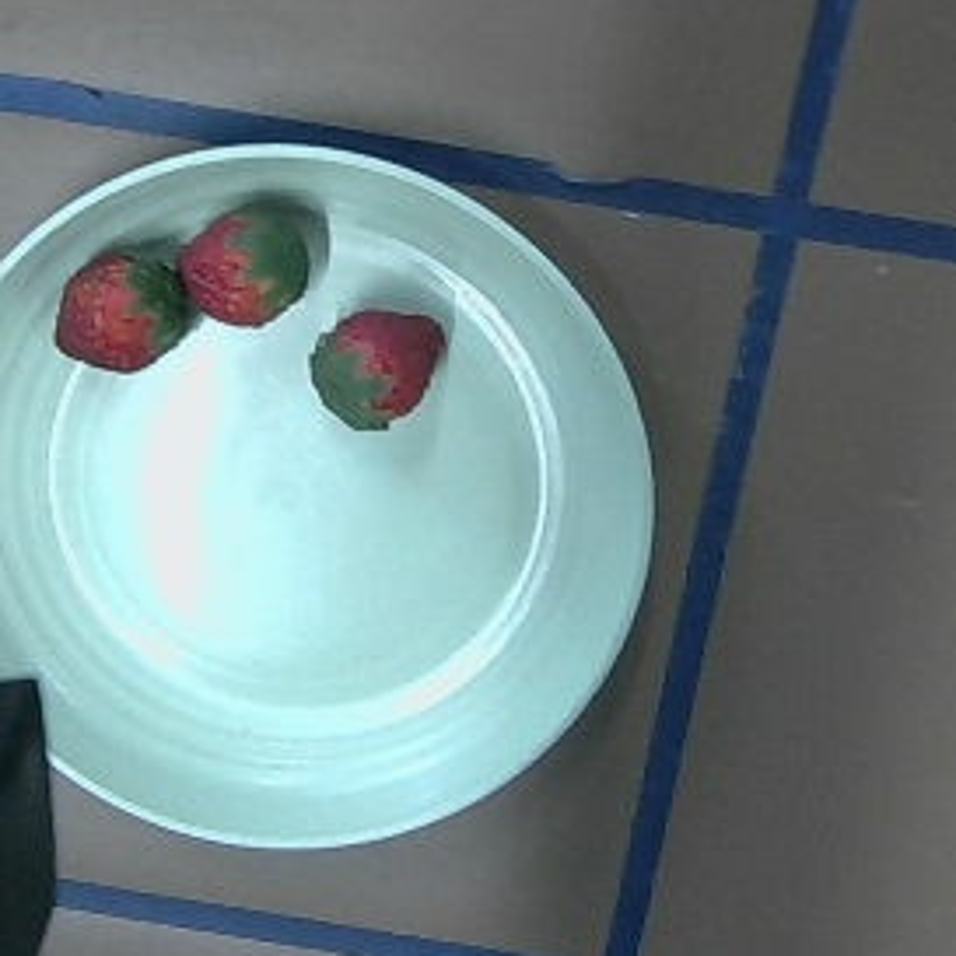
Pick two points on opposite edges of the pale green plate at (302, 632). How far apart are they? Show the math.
Actual size ~ 19.6 cm
Edges: (28, 238), (540, 750)
Apparent size = sqrt((540 - 28)**2 + (750 - 238)**2) = 724 px
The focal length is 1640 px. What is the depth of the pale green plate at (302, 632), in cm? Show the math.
Depth = focal length * actual size / apparent size = 1640 * 19.6 / 724 = 44.4 cm
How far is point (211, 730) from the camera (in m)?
0.468
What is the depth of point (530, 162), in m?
0.438
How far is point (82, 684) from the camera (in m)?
0.463
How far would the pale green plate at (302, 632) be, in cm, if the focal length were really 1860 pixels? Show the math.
Depth = focal length * actual size / apparent size = 1860 * 19.6 / 724 = 50.4 cm
